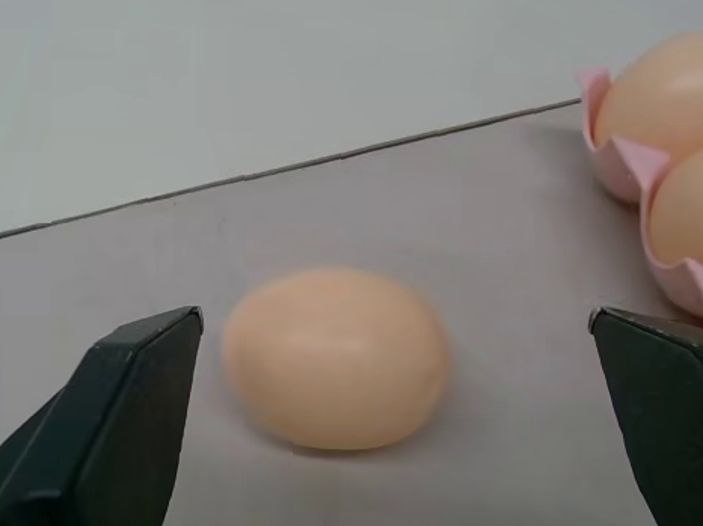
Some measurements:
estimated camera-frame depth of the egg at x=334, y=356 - 11.3cm.
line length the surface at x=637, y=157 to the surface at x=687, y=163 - 1.7cm.
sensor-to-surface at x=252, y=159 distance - 19.3cm.
